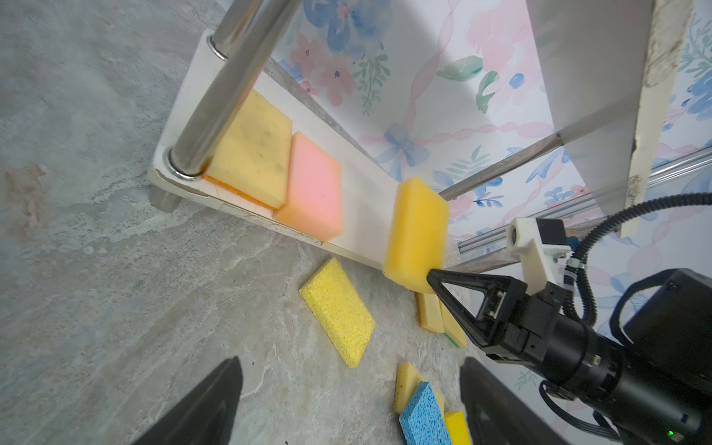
Measured end to end, the pale yellow sponge at <330, 295> is approximately 123 millimeters.
The distance between the lens and the pale yellow sponge at <330, 295> is 337 millimeters.
Of the pink sponge at <310, 212> and the blue sponge at <421, 418>, the one nearer the lens is the pink sponge.
